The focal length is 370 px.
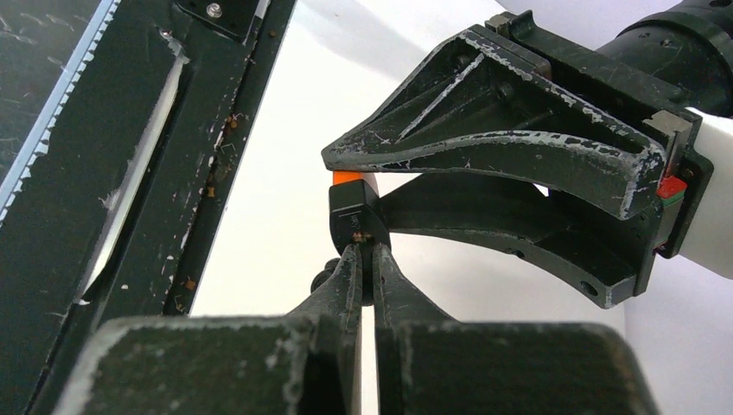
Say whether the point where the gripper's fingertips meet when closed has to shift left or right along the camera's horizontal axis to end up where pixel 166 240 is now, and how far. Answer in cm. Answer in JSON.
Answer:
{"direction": "left", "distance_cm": 17.2}

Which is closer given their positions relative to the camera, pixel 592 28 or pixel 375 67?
pixel 375 67

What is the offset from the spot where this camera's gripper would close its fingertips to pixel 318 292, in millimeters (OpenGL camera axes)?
(-12, -4, 54)

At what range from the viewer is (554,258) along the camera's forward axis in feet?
0.484

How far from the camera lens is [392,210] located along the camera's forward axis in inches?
7.39

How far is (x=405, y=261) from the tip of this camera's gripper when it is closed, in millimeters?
297

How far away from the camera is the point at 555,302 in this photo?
566mm

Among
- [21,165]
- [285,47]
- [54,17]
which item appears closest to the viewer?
[21,165]

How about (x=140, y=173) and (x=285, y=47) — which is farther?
(x=285, y=47)

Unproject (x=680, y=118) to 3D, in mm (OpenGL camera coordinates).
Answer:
(81, 23, -96)

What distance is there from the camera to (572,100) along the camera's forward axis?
10.6cm

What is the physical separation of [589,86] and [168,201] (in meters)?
0.321

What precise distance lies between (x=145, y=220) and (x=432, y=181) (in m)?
0.252

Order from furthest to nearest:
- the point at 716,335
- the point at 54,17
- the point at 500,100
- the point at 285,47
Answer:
the point at 716,335 > the point at 285,47 > the point at 54,17 > the point at 500,100

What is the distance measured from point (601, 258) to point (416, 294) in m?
0.088

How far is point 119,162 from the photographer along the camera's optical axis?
305 mm

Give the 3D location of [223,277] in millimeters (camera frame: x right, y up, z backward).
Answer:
(-132, -63, -335)

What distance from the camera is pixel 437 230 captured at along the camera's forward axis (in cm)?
17.4

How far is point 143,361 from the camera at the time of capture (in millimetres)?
32

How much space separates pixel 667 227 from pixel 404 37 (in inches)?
18.50

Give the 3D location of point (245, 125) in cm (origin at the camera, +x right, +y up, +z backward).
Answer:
(-12.6, 8.3, -37.6)

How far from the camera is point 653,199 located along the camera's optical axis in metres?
0.099

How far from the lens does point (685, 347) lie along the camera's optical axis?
58.2cm

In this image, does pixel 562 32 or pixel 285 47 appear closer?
pixel 285 47

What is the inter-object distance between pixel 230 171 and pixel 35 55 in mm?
169

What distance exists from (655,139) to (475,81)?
0.065 m

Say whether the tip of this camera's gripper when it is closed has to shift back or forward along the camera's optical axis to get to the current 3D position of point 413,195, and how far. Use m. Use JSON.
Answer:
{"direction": "forward", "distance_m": 0.039}
